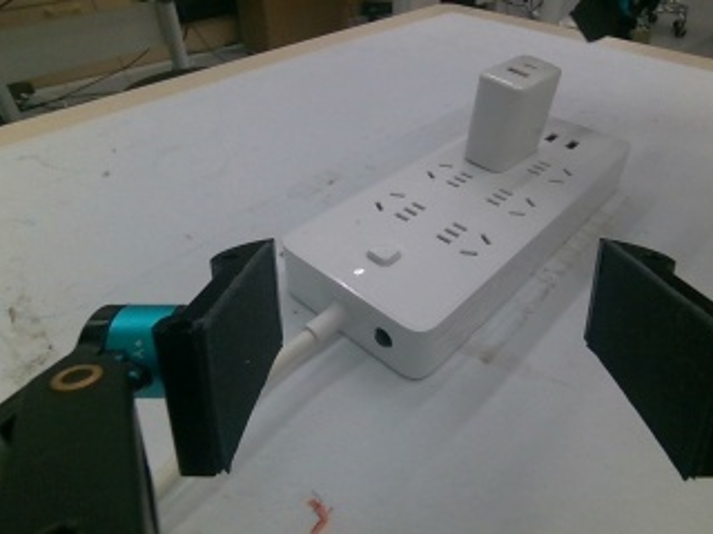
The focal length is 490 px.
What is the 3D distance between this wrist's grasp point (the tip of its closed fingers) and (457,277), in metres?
0.093

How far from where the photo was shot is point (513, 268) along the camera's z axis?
21.9 centimetres

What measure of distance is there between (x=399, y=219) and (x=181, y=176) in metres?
0.169

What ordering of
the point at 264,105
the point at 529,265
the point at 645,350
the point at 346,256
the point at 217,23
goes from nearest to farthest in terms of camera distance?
the point at 645,350 → the point at 346,256 → the point at 529,265 → the point at 264,105 → the point at 217,23

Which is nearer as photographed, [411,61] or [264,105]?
[264,105]

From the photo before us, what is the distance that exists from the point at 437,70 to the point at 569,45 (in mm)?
186

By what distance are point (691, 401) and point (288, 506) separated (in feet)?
0.429

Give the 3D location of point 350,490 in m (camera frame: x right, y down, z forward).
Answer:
(-0.002, 0.076, 0.165)

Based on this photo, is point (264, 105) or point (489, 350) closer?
point (489, 350)

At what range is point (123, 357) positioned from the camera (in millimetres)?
81

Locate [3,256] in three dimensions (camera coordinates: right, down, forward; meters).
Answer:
(-0.186, -0.005, 0.269)

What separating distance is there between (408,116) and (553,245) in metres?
0.192

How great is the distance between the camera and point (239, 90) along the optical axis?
0.441m

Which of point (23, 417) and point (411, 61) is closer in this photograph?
point (23, 417)

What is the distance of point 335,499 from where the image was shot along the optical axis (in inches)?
6.43

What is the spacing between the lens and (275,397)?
0.195 metres

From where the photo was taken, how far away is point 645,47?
21.14 inches

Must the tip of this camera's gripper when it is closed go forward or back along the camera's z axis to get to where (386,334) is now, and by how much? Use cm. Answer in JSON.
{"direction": "forward", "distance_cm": 8.0}

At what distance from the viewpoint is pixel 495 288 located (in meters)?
0.212

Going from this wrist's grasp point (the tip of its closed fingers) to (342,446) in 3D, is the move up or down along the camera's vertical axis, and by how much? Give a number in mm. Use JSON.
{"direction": "down", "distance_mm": 58}

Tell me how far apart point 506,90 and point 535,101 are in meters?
0.021

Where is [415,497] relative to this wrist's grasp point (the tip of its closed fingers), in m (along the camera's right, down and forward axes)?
(0.002, 0.071, 0.050)

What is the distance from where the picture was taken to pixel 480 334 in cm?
21.6

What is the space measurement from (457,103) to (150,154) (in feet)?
0.817

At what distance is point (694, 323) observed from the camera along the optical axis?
7.3cm

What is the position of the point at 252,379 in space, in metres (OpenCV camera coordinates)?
(-0.019, 0.021, 0.094)

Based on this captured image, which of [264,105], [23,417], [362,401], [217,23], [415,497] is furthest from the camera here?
[217,23]
